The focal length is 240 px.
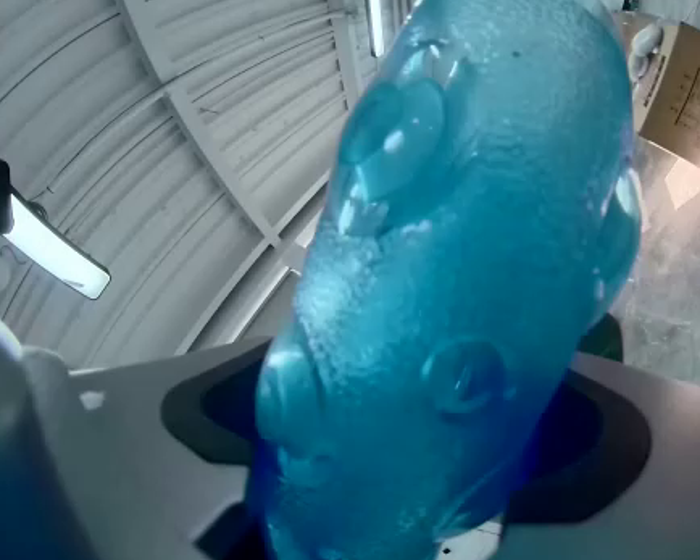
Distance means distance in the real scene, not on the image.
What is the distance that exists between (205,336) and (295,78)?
8.040ft

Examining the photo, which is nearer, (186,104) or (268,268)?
(186,104)

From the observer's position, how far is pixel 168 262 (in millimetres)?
1772

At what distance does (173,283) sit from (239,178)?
1018 millimetres

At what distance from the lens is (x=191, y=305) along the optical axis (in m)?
2.084

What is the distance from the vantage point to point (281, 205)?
2421 mm

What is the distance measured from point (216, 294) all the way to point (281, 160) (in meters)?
1.348

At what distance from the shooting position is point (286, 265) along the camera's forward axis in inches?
92.18

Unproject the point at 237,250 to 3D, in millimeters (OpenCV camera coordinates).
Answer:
(-1056, -241, 2263)

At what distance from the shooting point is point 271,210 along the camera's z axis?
2.358 metres

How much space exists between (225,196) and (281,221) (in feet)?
1.924

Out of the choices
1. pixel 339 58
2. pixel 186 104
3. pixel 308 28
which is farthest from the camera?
pixel 339 58

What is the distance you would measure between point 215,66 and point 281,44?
637 millimetres

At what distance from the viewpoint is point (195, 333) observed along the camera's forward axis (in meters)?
2.033

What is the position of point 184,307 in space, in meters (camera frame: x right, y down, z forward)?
(-1.432, 0.286, 2.034)

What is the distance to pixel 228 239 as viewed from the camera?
2.121 metres

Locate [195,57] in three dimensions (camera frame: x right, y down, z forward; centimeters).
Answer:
(-113.2, -139.5, 112.6)

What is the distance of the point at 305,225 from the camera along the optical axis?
7.987 ft

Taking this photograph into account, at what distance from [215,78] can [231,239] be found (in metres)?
1.329

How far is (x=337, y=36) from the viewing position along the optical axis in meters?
1.677

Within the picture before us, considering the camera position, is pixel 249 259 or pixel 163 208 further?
pixel 249 259

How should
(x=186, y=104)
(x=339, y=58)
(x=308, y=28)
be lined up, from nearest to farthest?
1. (x=186, y=104)
2. (x=308, y=28)
3. (x=339, y=58)
